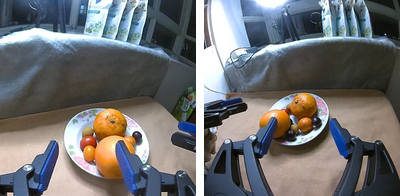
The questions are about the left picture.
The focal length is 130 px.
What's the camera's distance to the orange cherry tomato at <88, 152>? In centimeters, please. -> Somewhere near 20 centimeters.
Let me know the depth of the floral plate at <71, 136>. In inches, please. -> Maybe 9 inches.
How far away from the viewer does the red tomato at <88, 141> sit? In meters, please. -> 0.23 meters, roughly.
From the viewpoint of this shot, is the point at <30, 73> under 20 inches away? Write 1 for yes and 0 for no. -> 1
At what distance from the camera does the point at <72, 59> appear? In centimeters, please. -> 25 centimeters or so.
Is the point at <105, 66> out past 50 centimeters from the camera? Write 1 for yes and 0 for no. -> 0
